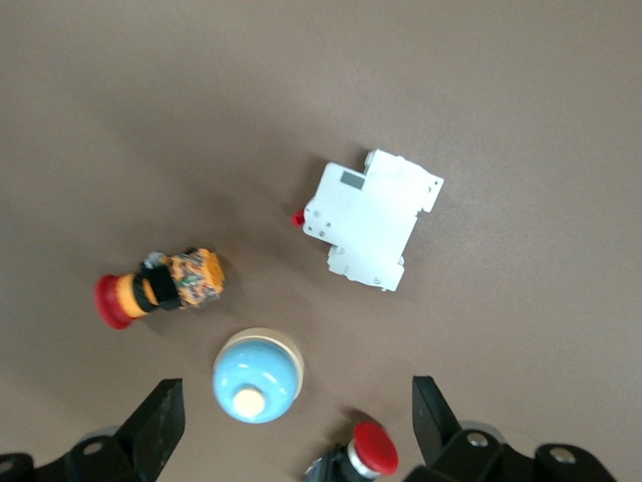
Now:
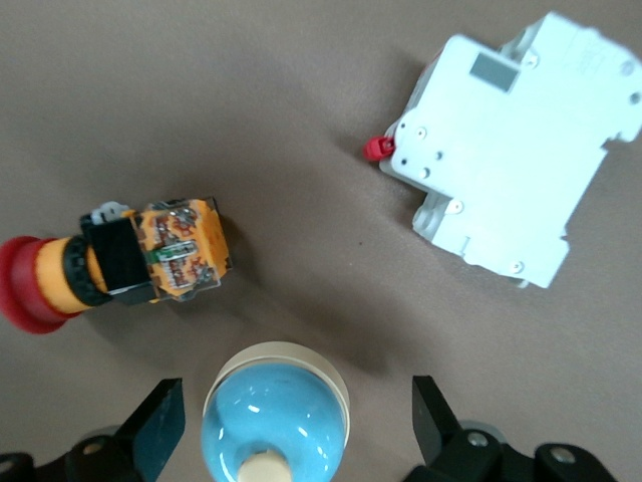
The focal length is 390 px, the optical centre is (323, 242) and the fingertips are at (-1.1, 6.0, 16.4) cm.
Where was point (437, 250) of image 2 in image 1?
[332, 273]
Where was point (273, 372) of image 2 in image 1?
[253, 345]
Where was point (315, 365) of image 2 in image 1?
[279, 340]
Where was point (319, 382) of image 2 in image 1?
[281, 350]
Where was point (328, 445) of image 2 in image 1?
[287, 386]
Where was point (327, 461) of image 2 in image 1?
[287, 395]
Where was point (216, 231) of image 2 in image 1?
[214, 265]
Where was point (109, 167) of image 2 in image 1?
[150, 229]
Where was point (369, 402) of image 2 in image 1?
[314, 362]
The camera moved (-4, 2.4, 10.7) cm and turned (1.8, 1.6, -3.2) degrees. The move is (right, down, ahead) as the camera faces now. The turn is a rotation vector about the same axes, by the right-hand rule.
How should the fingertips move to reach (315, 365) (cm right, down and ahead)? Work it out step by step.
Same point in image 1: (279, 340)
Lens distortion: small
Corrected for the turn = (279, 340) rotated by (-1.8, -1.6, 3.2) degrees = (262, 351)
Parallax in x = 262 - 315 = -53 px
Pixels from centre = 262 - 323 = -61 px
Depth = (focal length * move right - pixels from centre * move ahead) / parallax = (390 * (-4) - (-61) * 10.7) / (-53) = (-1560 - (-652.7)) / (-53) = -907.3 / (-53) = 17.1 cm
Right of the camera = (x - centre x) * depth / focal length = (315 - 323) * 17.1 / 390 = -0.4 cm
Down from the camera = (y - centre y) * depth / focal length = (365 - 242) * 17.1 / 390 = 5.4 cm
From the fingertips = (right, down, depth) - fingertips = (-0.4, 5.4, 17.1) - (-1.1, 6.0, 16.4) = (0.7, -0.6, 0.7) cm
Is that point where the fingertips would close? maybe
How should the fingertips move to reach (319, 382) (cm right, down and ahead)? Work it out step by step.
Same point in image 1: (281, 350)
Lens distortion: small
Corrected for the turn = (281, 350) rotated by (-1.8, -1.6, 3.2) degrees = (263, 361)
Parallax in x = 263 - 319 = -56 px
Pixels from centre = 263 - 323 = -60 px
Depth = (focal length * move right - pixels from centre * move ahead) / parallax = (390 * (-4) - (-60) * 10.7) / (-56) = (-1560 - (-642)) / (-56) = -918 / (-56) = 16.4 cm
Right of the camera = (x - centre x) * depth / focal length = (319 - 323) * 16.4 / 390 = -0.2 cm
Down from the camera = (y - centre y) * depth / focal length = (382 - 242) * 16.4 / 390 = 5.9 cm
From the fingertips = (right, down, depth) - fingertips = (-0.2, 5.9, 16.4) - (-1.1, 6.0, 16.4) = (0.9, -0.1, 0.0) cm
Is that point where the fingertips would close? yes
